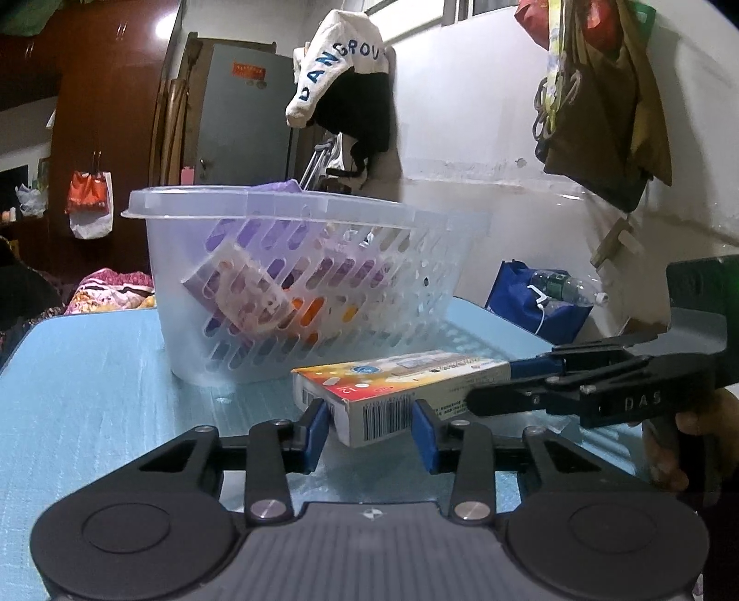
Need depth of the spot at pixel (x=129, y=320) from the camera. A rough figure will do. I'd estimate 0.28 meters.
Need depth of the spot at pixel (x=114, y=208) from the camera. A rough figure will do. I'd estimate 1.73 meters.
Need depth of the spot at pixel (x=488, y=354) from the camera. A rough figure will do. I'd estimate 0.34 meters.
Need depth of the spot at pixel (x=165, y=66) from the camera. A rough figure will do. I'd estimate 1.61 meters.
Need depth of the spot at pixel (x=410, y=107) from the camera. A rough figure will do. I'd estimate 1.25 meters.
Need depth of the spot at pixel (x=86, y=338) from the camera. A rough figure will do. I'd estimate 0.23 meters.
